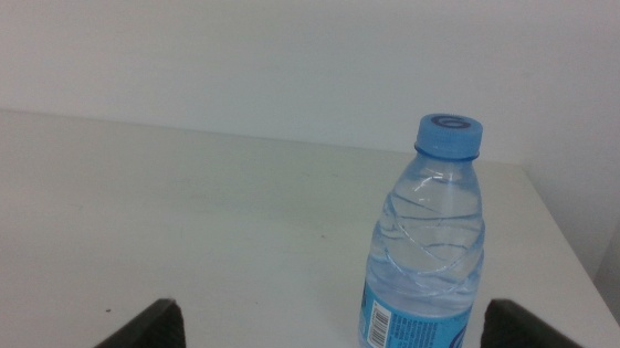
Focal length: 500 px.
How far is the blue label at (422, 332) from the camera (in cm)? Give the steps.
True size ≈ 5.6 cm
Opposite edges: (364, 319), (461, 342)
Size in the image = √((461 − 364)² + (342 − 319)²) = 100 px
Distance = focal length × true size ÷ size in the image = 500 × 5.6 ÷ 100 = 28.0 cm
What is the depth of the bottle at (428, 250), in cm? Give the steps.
True size ≈ 5.9 cm
Opposite edges: (372, 239), (482, 261)
Size in the image = √((482 − 372)² + (261 − 239)²) = 112 px
Distance = focal length × true size ÷ size in the image = 500 × 5.9 ÷ 112 = 26.3 cm
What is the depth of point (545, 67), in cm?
58.4
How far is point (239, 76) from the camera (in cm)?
61.9
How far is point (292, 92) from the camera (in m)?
0.62
